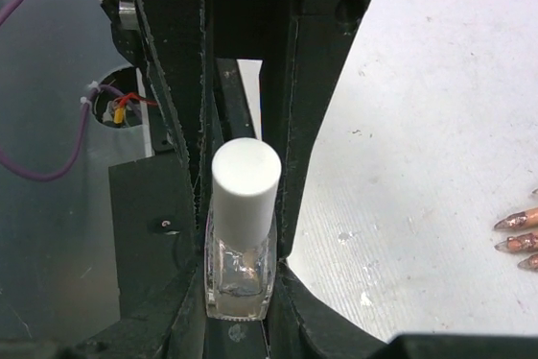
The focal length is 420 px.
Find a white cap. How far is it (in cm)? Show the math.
Position in the image: (246, 167)
Opposite edges: (213, 193), (275, 193)
Size in the image = 275 - 213 = 62 px
True size ≈ 1.4 cm
Distance from the camera = focal length · true size / size in the image = 420 · 1.4 / 62 = 9.5 cm
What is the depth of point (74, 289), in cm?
42.0
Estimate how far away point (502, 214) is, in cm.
40.2
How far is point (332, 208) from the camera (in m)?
0.424
